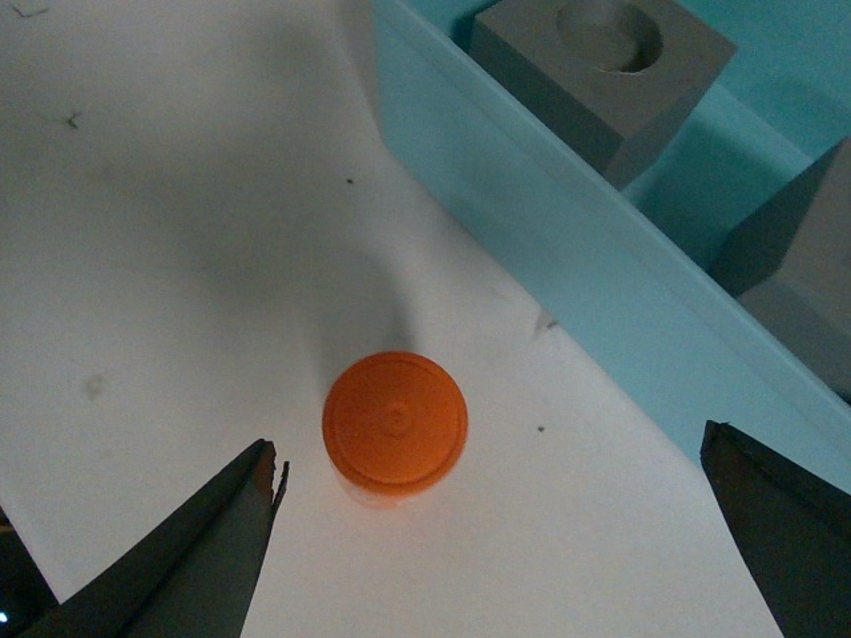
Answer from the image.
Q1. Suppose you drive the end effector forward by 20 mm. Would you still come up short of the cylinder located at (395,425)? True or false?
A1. true

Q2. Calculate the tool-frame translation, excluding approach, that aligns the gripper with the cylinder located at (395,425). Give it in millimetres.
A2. The sideways and vertical offset from the gripper's axis to the cylinder located at (395,425) is 17 mm to the left and 39 mm down.

